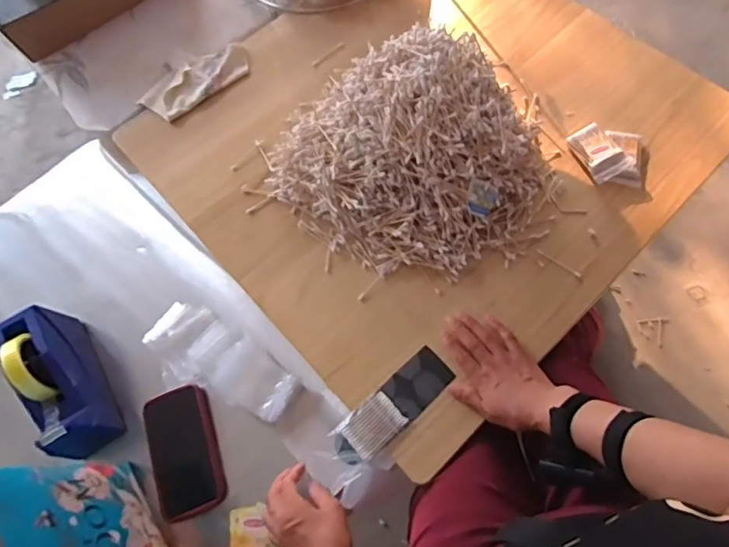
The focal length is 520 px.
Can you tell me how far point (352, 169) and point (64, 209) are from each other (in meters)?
0.672

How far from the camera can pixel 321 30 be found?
1056mm

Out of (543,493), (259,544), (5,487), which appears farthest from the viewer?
(259,544)

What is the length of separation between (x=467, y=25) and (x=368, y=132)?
14.66 inches

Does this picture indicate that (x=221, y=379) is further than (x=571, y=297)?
Yes

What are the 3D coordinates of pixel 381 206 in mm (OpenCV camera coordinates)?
(27, -100, 773)

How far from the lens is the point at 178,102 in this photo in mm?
967

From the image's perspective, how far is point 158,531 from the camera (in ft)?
2.457

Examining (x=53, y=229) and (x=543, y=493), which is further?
(x=53, y=229)

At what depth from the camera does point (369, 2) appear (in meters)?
1.082

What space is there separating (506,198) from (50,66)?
2.950 ft

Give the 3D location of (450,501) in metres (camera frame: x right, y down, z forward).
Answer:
(0.106, 0.275, 0.640)

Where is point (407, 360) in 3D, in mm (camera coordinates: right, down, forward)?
(62, 119, 726)

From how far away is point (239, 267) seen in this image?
0.834 meters

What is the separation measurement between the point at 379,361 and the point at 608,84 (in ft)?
2.013

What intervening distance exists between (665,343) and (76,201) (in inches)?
52.16

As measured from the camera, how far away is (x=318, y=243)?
2.693 feet

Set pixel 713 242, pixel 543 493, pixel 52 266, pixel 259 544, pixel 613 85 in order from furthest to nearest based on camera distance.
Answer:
pixel 713 242, pixel 52 266, pixel 613 85, pixel 259 544, pixel 543 493

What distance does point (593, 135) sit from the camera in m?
0.785

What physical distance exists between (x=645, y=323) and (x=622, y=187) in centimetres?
58.5

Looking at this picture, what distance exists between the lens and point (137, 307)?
1.107 meters

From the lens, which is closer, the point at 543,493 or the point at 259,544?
the point at 543,493

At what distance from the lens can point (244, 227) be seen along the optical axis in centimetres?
85.9
